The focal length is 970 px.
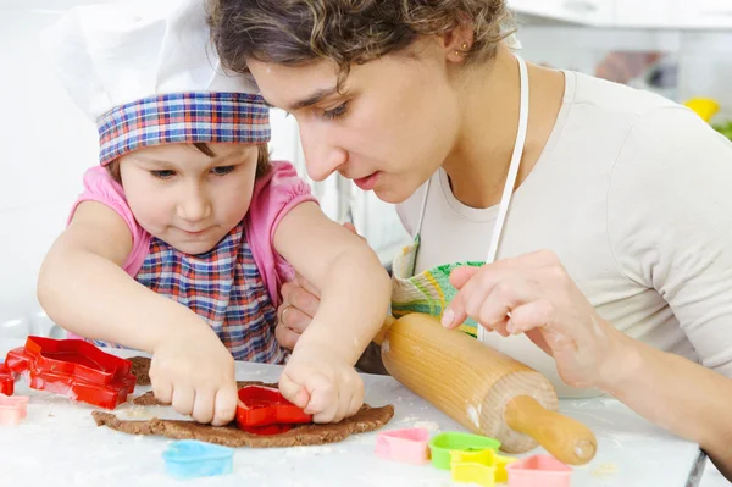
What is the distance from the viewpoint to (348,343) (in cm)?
96

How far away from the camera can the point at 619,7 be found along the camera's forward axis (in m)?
3.98

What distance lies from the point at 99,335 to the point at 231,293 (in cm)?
30

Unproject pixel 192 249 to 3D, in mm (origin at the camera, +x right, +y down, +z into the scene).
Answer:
(-222, 8, 1232)

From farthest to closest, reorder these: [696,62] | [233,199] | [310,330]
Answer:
1. [696,62]
2. [233,199]
3. [310,330]

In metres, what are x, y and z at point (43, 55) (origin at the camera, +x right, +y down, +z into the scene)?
(-0.46, -0.27, 1.38)

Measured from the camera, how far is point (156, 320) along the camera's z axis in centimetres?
96

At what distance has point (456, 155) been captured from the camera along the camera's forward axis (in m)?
1.14

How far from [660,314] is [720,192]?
6.7 inches

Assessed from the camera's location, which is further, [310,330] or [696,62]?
[696,62]

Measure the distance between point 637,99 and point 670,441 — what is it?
390 mm

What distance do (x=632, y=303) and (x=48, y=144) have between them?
86cm

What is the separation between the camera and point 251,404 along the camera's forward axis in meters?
0.92

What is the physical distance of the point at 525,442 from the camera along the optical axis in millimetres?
837

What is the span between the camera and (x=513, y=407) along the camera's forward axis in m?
0.83

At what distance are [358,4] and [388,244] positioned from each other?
6.48 ft

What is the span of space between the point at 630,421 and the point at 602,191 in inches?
9.7

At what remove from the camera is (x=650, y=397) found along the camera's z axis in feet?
2.90

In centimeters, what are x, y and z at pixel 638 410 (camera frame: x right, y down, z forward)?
(25, 15, 90)

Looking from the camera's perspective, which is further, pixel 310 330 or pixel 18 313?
pixel 18 313

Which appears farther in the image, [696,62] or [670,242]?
[696,62]

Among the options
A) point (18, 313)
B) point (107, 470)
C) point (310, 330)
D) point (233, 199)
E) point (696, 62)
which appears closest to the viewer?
point (107, 470)

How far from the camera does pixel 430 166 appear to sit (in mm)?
1033
